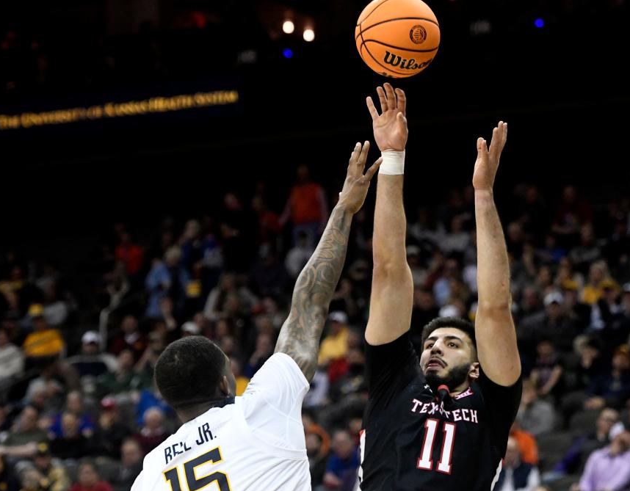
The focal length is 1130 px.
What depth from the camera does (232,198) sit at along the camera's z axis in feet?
68.0

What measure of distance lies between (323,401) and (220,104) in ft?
25.3

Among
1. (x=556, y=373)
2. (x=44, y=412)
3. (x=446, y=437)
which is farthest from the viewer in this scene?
(x=44, y=412)

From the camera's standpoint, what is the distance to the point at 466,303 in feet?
48.2

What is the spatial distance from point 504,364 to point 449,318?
0.54m

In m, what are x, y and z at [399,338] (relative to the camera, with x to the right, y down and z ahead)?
(0.37, 0.41, 5.00)

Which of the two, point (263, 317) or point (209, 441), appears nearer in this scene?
point (209, 441)

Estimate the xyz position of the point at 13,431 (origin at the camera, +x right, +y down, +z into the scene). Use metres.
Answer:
(-4.20, 2.59, 15.71)

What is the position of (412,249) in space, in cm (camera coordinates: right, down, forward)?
(147, 7, 1710)

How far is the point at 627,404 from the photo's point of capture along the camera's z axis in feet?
40.3

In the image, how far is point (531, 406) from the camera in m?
12.6

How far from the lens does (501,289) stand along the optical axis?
4.77 m

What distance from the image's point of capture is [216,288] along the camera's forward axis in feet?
60.1

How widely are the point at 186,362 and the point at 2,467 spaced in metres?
11.3

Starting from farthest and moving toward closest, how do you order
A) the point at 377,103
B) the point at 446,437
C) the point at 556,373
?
the point at 377,103 > the point at 556,373 > the point at 446,437

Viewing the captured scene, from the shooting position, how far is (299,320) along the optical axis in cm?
439

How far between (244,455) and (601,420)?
8.53 meters

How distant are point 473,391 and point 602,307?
9.61 meters

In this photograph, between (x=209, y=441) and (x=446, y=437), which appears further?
(x=446, y=437)

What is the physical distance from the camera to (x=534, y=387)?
507 inches

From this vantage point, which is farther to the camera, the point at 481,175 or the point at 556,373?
the point at 556,373

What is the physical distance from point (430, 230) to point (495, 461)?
13.4 m

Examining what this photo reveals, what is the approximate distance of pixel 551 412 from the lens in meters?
12.6
